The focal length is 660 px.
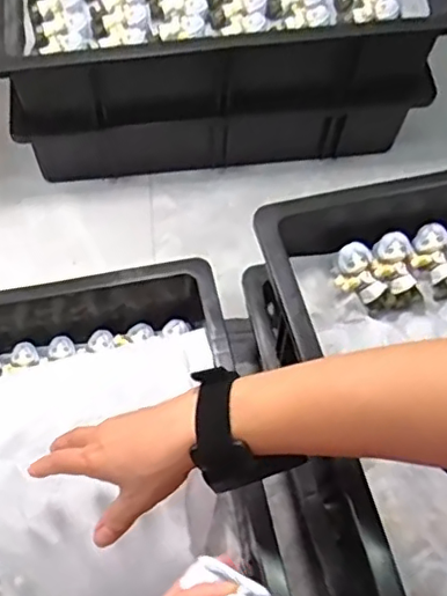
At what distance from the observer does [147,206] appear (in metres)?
0.759

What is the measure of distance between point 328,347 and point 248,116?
0.284 meters

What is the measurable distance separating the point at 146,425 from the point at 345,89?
434 mm

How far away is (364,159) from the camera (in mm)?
789

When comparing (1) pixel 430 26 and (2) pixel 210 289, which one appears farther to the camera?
(1) pixel 430 26

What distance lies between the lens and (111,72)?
70.0 cm

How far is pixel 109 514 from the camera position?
16.59 inches

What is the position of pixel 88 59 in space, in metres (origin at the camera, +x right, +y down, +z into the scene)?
(-0.128, -0.213, 0.654)

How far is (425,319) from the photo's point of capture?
0.568 meters

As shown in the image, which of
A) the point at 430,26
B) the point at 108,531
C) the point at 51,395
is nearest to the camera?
the point at 108,531

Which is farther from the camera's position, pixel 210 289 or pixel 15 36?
pixel 15 36

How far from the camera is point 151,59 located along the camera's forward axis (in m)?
0.684

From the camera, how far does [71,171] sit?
762 millimetres

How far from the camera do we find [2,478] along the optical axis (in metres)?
0.514

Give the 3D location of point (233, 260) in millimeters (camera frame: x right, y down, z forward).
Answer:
(8, -34, 721)

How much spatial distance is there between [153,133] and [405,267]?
310 mm

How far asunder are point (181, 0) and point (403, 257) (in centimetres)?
39.2

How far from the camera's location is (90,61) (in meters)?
0.654

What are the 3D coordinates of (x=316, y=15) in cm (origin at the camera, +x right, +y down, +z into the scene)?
(8.8, -27.5, 75.2)

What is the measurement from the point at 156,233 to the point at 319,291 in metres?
0.229

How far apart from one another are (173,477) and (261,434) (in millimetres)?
62

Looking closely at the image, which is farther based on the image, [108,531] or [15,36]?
[15,36]

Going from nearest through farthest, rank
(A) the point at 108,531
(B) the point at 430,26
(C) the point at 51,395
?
1. (A) the point at 108,531
2. (C) the point at 51,395
3. (B) the point at 430,26
